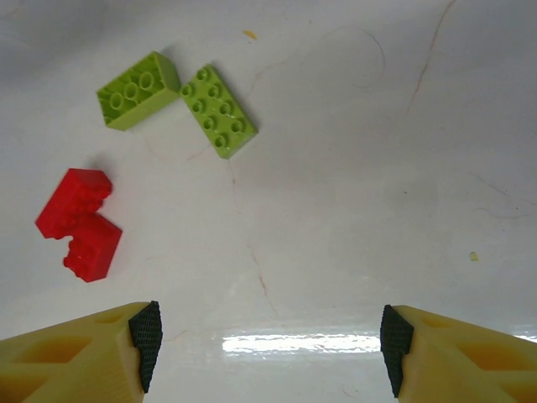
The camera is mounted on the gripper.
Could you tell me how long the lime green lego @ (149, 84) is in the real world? 6.7 centimetres
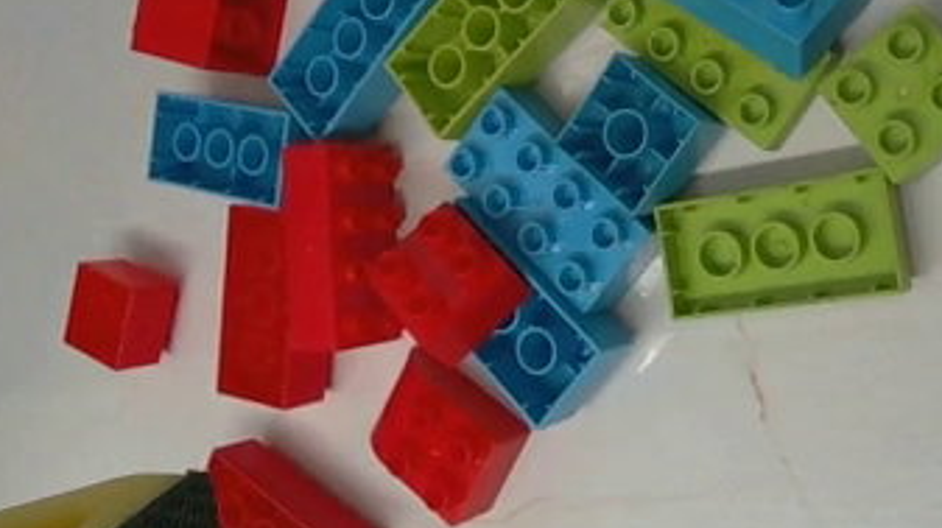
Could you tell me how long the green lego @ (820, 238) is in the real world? 6.4 centimetres
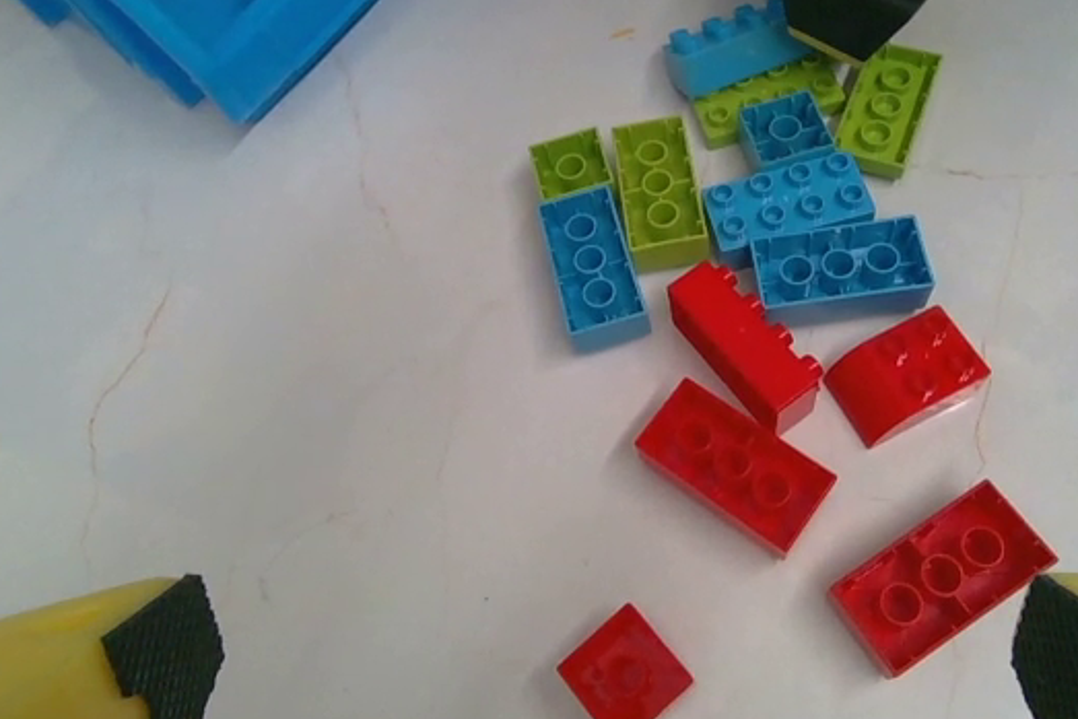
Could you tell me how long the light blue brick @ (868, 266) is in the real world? 6.3 centimetres
